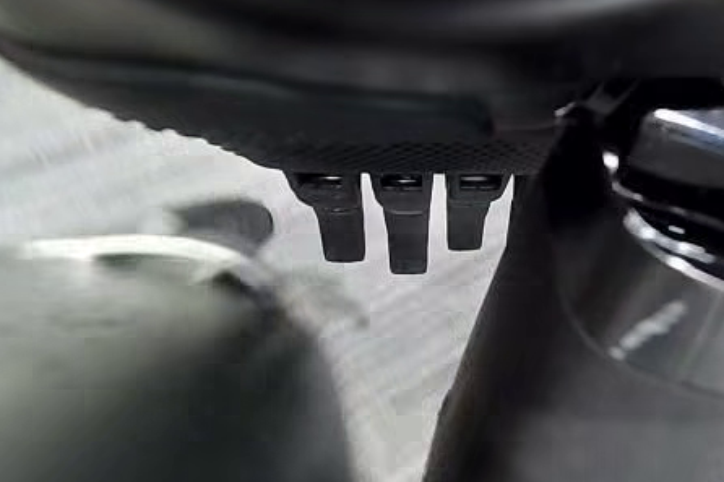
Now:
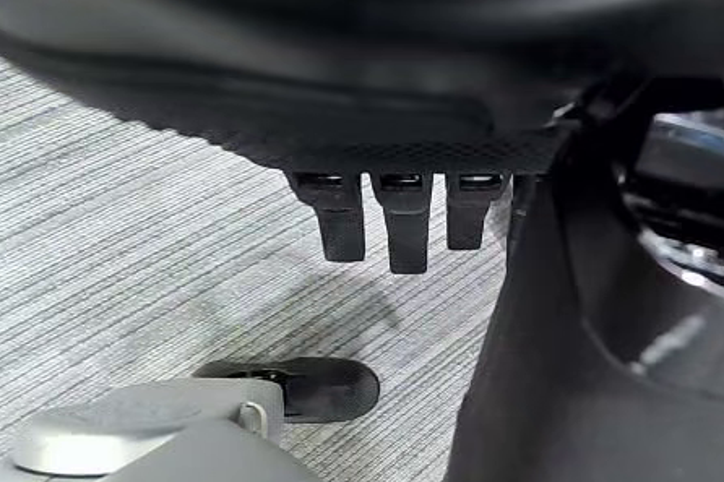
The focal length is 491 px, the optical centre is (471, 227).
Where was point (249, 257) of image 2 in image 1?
hidden
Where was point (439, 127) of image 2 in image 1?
on the gripper
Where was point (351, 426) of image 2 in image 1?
hidden
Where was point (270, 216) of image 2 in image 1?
hidden
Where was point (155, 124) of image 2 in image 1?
on the gripper
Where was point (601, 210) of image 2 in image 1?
on the gripper
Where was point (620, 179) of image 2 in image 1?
on the gripper
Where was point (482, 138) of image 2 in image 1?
on the gripper
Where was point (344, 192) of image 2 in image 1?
on the gripper
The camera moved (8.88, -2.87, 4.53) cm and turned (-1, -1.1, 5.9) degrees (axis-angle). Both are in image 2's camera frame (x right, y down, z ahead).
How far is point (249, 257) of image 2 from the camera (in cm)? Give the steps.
Same point in image 1: hidden, so can't triangulate
Depth by eye ≈ 58.1 cm
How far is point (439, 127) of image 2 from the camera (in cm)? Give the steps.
Same point in image 1: it moves with the camera, so can't triangulate
Depth by eye ≈ 6.9 cm
